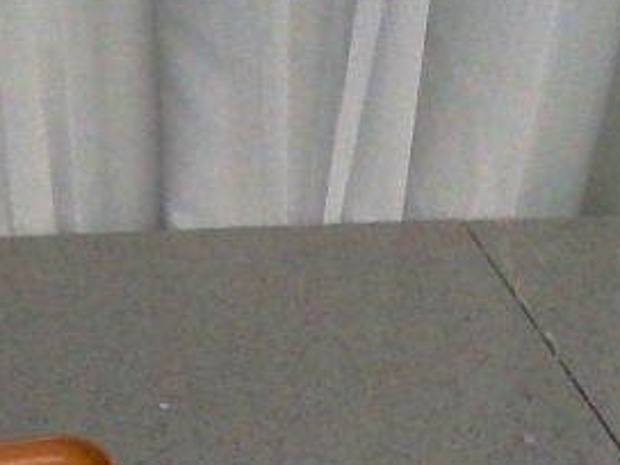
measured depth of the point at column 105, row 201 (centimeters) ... 69.5
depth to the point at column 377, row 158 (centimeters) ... 69.1
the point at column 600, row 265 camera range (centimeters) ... 69.5
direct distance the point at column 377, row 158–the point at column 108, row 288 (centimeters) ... 22.0
